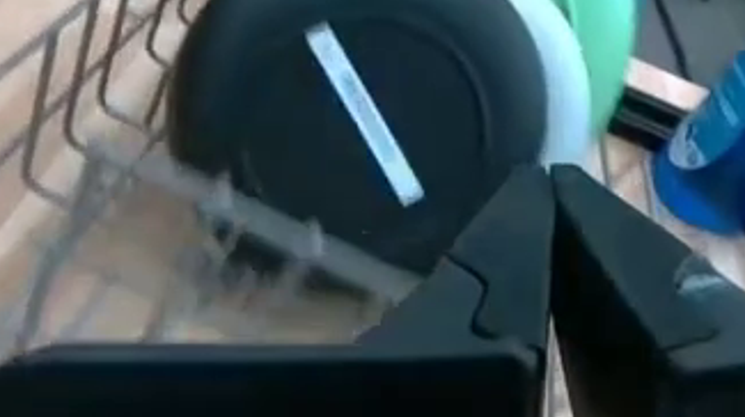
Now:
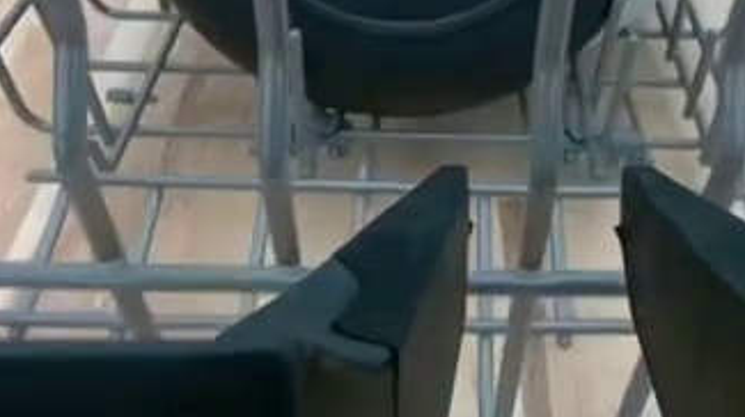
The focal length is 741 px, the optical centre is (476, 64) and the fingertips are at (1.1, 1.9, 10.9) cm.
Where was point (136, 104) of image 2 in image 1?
[103, 196]
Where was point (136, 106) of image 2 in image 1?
[103, 198]
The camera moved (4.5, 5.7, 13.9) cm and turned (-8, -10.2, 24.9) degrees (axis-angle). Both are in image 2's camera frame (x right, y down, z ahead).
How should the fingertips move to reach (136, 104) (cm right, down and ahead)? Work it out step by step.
Same point in image 1: (103, 196)
Lens distortion: small
With the camera's turn undone = (103, 196) rotated by (8, 10.2, -24.9) degrees = (319, 194)
Disparity in x = 319 - 136 = 183 px
Pixels from centre = 319 - 476 = -157 px
Depth = (focal length * move right - pixels from centre * move ahead) / disparity = (741 * 4.5 - (-157) * 13.9) / 183 = (3334.5 - (-2182.3)) / 183 = 5516.8 / 183 = 30.1 cm
Right of the camera = (x - centre x) * depth / focal length = (136 - 476) * 30.1 / 741 = -13.8 cm
Down from the camera = (y - centre y) * depth / focal length = (104 - 64) * 30.1 / 741 = 1.6 cm
Offset = (right, down, depth) - fingertips = (-13.8, 1.6, 30.1) - (1.1, 1.9, 10.9) = (-14.9, -0.3, 19.2) cm
Would closing now pinch that exact spot? no
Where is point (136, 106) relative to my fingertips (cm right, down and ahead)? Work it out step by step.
Same point in image 1: (103, 198)
Lens distortion: small
With the camera's turn undone = (103, 198) rotated by (8, 10.2, -24.9) degrees = (320, 196)
Disparity in x = 320 - 136 = 184 px
Pixels from centre = 320 - 476 = -156 px
Depth = (focal length * move right - pixels from centre * move ahead) / disparity = (741 * 4.5 - (-156) * 13.9) / 184 = (3334.5 - (-2168.4)) / 184 = 5502.9 / 184 = 29.9 cm
Right of the camera = (x - centre x) * depth / focal length = (136 - 476) * 29.9 / 741 = -13.7 cm
Down from the camera = (y - centre y) * depth / focal length = (106 - 64) * 29.9 / 741 = 1.7 cm
Offset = (right, down, depth) - fingertips = (-13.7, 1.7, 29.9) - (1.1, 1.9, 10.9) = (-14.8, -0.2, 19.0) cm
Would closing now pinch that exact spot? no
